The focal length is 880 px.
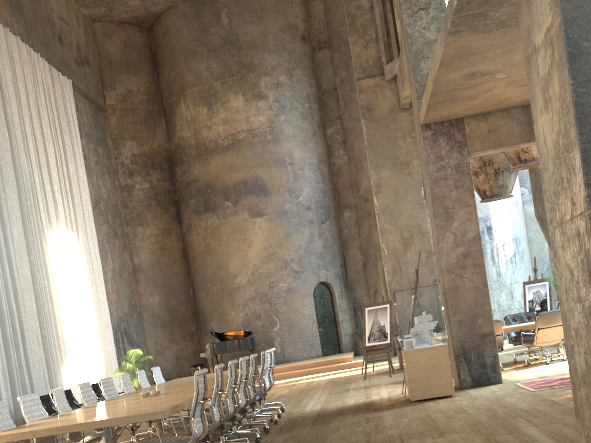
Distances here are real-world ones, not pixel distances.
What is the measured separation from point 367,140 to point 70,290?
298 inches

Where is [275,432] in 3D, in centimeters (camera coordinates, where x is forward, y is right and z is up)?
(1084, -24, -264)

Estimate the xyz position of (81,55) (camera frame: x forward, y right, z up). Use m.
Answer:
(26.09, -6.13, 4.67)

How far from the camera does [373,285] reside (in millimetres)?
27805

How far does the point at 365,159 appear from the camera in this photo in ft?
91.0

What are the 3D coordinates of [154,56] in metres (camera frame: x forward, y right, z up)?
(29.51, -4.56, 5.22)

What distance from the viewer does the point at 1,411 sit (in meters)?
7.65

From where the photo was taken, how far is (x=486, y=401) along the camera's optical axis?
35.1 feet

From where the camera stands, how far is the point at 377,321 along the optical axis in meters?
18.3

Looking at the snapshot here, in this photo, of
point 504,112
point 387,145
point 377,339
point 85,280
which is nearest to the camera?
point 504,112

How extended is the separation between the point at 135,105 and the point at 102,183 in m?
3.76

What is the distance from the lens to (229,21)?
90.5ft

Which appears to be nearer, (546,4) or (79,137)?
(546,4)

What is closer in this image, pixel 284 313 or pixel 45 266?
pixel 45 266

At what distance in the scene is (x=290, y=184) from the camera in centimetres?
2721

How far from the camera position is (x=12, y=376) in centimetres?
1587

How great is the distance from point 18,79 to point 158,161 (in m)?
9.01

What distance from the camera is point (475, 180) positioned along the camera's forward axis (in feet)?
73.0

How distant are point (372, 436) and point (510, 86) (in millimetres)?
5153

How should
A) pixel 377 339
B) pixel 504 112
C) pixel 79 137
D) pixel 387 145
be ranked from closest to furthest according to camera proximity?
1. pixel 504 112
2. pixel 377 339
3. pixel 387 145
4. pixel 79 137

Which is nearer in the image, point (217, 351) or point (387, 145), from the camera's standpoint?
point (387, 145)

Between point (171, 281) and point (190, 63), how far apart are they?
6.61 meters

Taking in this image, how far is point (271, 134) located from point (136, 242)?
5.27 metres
